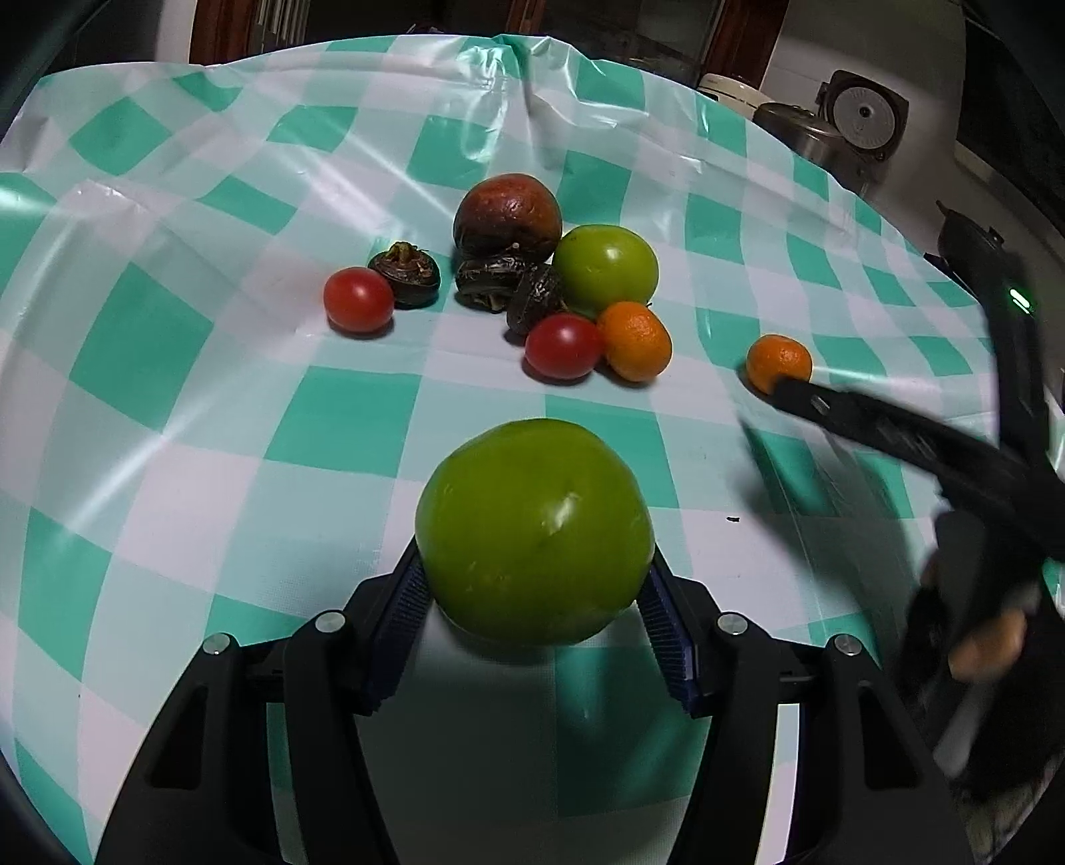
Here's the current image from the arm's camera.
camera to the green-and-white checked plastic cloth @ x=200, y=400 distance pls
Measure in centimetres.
13.6 cm, roughly.
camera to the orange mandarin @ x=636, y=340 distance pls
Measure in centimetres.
18.6 cm, roughly.
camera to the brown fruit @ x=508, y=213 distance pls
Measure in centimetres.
19.8 cm, roughly.
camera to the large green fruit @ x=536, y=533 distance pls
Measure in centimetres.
7.8 cm, roughly.
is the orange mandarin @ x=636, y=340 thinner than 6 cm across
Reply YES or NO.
YES
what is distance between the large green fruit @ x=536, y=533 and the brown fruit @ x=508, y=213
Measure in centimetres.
It's about 18.6 cm.
